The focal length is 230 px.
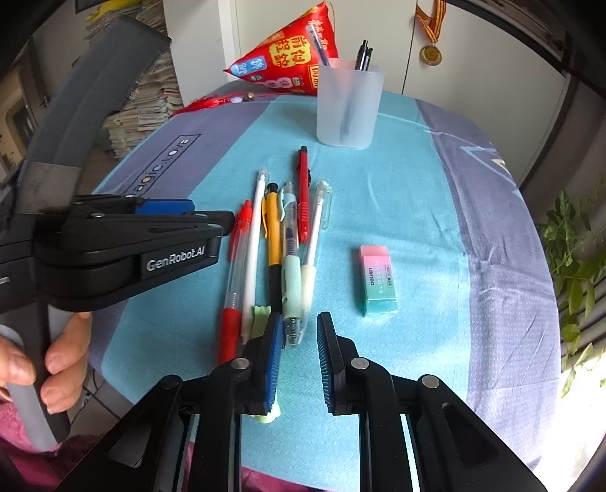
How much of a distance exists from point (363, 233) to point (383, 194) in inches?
2.16

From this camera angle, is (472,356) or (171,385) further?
(472,356)

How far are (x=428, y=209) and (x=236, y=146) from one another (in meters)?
0.22

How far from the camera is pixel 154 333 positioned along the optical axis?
13.1cm

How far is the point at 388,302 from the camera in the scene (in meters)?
0.13

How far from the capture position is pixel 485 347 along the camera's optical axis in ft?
0.40

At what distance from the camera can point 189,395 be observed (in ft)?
0.20

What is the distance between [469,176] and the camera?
8.81 inches

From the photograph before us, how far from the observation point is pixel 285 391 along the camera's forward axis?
0.379 feet

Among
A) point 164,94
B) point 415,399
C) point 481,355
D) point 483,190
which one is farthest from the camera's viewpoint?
point 164,94

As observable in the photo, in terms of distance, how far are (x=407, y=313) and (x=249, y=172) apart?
18.5 cm

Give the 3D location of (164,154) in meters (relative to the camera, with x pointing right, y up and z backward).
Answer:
(-0.176, 0.134, -0.243)

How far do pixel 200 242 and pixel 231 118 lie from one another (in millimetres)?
289

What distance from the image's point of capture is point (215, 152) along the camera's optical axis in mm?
238

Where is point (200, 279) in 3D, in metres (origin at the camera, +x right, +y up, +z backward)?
(-0.071, -0.015, -0.153)

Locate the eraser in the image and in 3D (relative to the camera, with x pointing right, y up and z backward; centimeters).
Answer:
(379,279), at (4.9, -1.3, -14.2)

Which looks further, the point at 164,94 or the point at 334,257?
the point at 164,94

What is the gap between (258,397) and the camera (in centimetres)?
6.6
